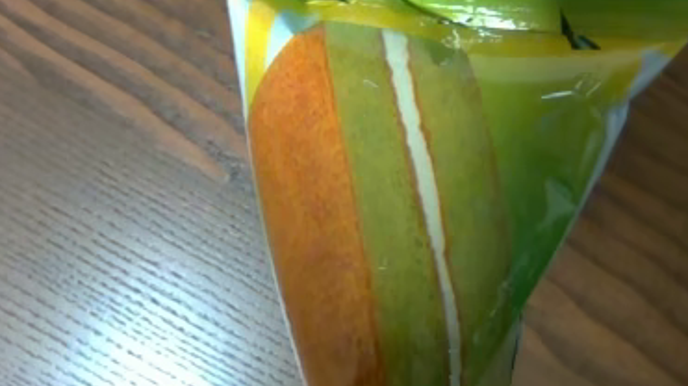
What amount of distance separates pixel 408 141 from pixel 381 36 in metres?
0.013

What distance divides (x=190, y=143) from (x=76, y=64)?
4.7 centimetres

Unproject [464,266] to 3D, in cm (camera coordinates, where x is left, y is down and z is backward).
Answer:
(-1.3, 0.8, -6.6)

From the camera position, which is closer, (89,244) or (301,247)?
(301,247)

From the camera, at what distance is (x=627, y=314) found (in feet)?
0.698

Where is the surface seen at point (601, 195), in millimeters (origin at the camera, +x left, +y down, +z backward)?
(-92, 1, -210)

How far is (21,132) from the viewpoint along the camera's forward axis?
0.214m

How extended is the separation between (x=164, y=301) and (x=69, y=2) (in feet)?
0.353

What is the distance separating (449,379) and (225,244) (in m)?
0.160

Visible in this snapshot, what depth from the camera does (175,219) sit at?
0.704ft

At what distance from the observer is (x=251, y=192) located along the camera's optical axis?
8.40 inches

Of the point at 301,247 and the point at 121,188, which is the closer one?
the point at 301,247

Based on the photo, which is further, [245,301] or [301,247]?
[245,301]

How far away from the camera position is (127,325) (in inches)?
8.59

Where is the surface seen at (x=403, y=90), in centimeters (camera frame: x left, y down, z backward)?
(-0.7, -1.2, -6.9)

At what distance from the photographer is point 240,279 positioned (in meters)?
0.216

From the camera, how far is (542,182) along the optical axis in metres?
0.069

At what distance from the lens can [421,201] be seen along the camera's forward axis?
6.7 centimetres

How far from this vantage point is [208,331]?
21.8 centimetres

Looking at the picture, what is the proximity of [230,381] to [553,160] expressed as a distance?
0.584 ft

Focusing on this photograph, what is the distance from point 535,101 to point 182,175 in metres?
0.163
